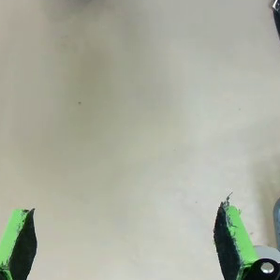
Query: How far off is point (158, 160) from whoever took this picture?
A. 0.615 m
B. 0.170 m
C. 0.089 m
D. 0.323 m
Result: D
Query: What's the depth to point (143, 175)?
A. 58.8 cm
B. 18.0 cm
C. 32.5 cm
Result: C
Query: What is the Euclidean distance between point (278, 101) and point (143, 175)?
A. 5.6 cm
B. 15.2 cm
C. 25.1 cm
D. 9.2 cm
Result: B
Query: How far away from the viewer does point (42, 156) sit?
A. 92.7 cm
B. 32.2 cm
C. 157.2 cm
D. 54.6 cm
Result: B
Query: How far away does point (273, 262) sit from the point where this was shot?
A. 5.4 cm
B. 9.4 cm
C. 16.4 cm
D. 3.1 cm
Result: B
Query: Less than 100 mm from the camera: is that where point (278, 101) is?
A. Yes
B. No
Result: B
